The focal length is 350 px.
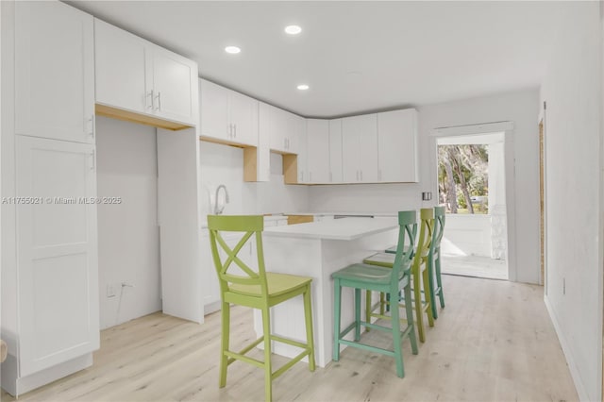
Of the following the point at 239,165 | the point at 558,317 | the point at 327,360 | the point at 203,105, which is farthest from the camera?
the point at 239,165

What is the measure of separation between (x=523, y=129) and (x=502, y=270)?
83.4 inches

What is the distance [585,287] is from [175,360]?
2.53 m

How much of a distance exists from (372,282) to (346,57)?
2083mm

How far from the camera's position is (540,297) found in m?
3.76

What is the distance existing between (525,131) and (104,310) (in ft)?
16.4

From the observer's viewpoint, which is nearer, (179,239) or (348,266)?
(348,266)

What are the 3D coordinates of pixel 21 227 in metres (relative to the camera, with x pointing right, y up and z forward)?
(-1.58, -0.15, 1.99)

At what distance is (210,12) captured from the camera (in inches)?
95.7

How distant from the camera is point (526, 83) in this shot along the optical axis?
407 centimetres

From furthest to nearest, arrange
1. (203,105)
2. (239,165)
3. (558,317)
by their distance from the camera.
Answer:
(239,165), (203,105), (558,317)

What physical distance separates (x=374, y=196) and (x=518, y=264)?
2.10 metres

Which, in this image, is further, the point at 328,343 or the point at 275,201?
the point at 275,201

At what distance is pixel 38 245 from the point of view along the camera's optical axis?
206 centimetres

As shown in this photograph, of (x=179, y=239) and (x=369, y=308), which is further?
(x=179, y=239)

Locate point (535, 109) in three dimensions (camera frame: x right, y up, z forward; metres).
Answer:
(2.86, 1.12, 4.32)

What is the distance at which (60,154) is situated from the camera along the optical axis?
2178 mm

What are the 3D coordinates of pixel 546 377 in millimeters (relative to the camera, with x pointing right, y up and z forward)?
(1469, -1062, 2119)

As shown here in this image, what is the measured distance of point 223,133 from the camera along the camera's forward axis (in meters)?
3.80

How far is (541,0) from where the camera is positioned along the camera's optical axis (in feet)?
7.71

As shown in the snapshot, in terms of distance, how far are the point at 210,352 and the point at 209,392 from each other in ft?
1.82

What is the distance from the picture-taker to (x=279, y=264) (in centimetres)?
249

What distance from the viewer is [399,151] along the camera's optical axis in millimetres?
4949
